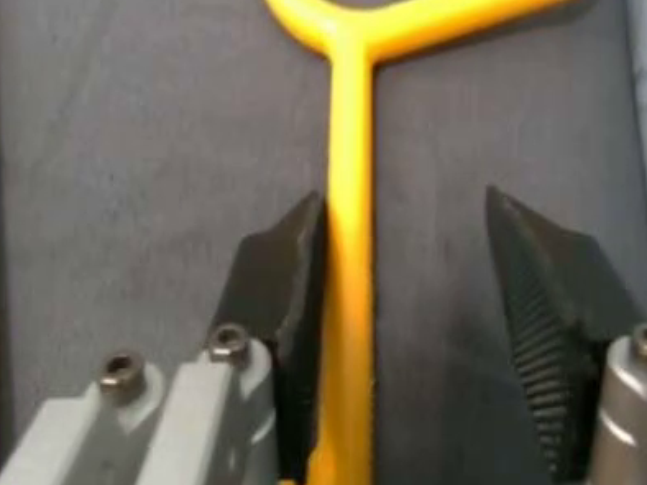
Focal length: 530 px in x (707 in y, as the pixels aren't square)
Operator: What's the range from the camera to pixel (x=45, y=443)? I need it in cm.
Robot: About 7.5cm.
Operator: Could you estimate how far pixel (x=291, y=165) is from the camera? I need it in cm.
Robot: About 15.8cm.
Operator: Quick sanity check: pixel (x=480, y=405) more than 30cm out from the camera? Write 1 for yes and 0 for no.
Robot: 0
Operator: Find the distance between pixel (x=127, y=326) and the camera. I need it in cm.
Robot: About 14.5cm.
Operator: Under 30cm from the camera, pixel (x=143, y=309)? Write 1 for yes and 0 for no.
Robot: 1
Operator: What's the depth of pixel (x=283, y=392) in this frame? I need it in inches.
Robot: About 3.6in.
